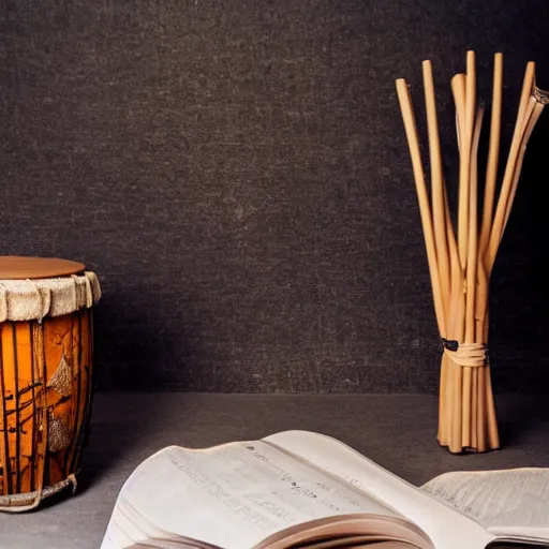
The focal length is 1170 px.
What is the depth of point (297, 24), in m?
1.355
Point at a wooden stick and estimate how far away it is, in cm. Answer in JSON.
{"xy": [462, 261], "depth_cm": 118.2}
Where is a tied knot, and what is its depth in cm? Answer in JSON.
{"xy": [466, 353], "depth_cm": 117.3}
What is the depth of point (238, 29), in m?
1.357
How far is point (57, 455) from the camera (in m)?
1.087
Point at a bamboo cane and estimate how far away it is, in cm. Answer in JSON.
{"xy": [471, 245], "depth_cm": 117.0}
